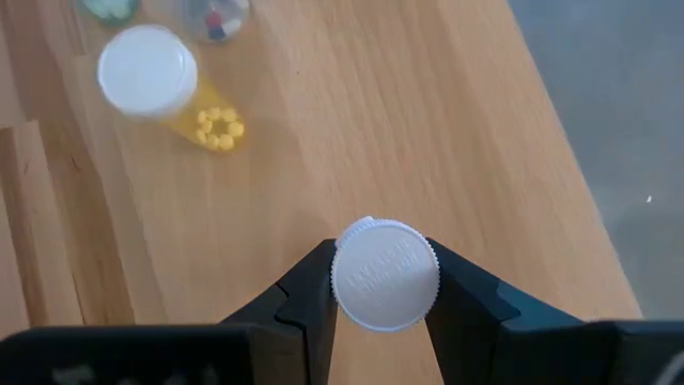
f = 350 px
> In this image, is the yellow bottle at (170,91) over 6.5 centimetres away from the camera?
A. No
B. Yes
B
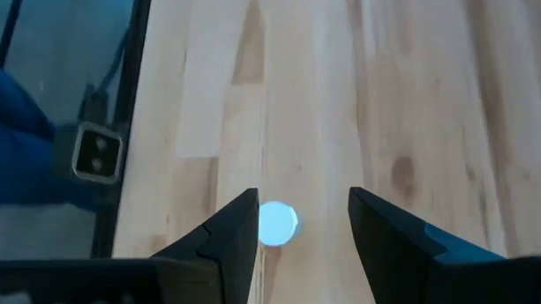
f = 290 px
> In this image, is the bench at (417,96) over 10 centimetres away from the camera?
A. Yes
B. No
A
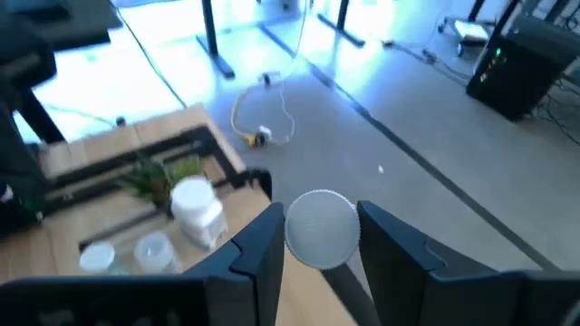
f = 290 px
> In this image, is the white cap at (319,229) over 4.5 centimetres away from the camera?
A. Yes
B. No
A
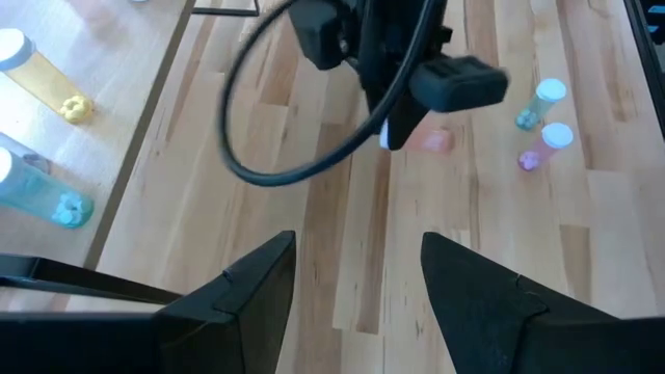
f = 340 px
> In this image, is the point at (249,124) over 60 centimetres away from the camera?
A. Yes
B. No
B
